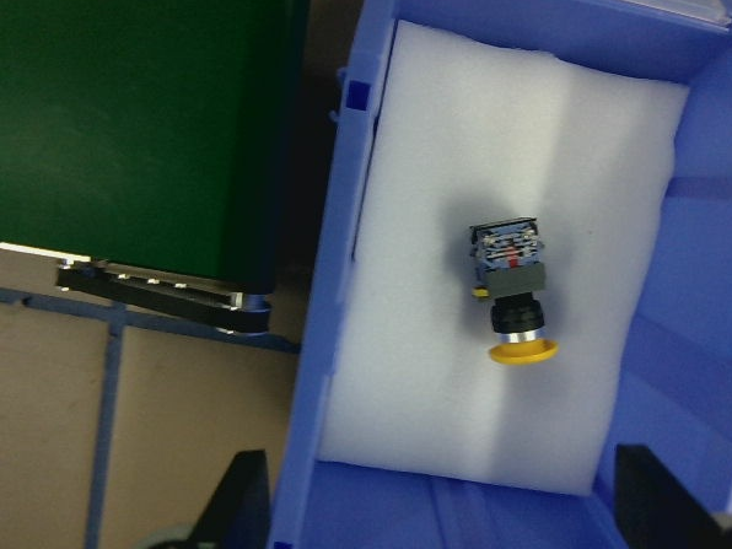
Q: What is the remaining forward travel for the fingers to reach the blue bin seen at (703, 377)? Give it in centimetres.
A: ~11.7 cm
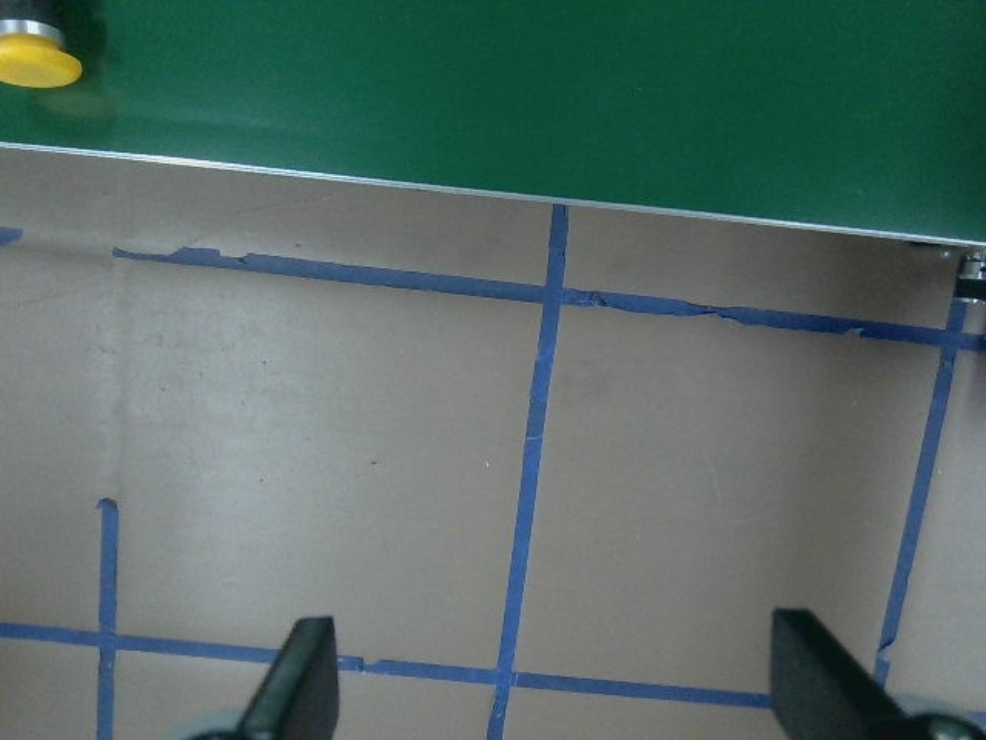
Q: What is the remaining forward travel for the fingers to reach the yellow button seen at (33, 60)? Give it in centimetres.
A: ~15.5 cm
